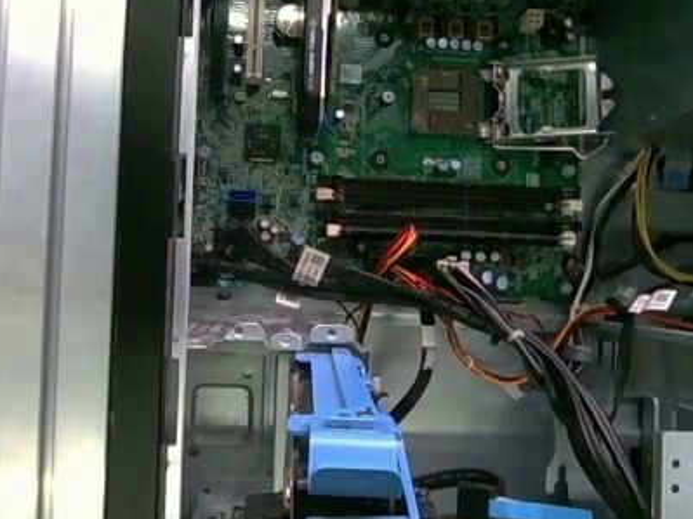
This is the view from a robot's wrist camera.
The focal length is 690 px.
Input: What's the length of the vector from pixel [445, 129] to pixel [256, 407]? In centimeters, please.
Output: 20.4 centimeters
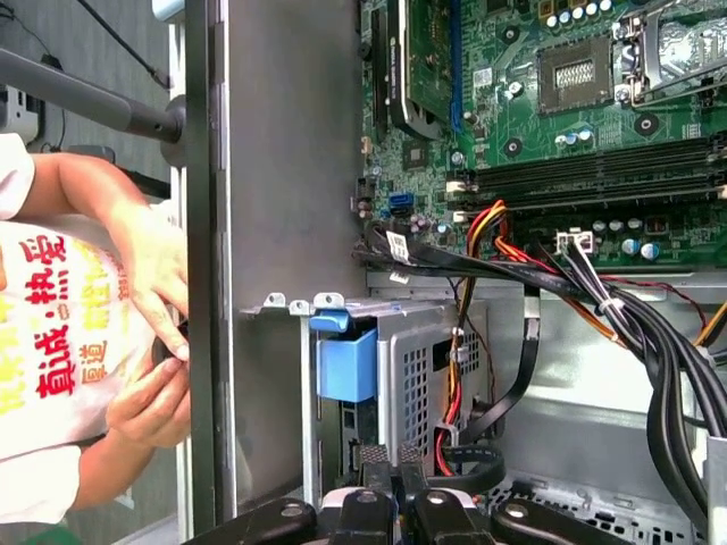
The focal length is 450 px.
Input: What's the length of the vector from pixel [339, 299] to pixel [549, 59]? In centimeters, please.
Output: 20.9 centimeters
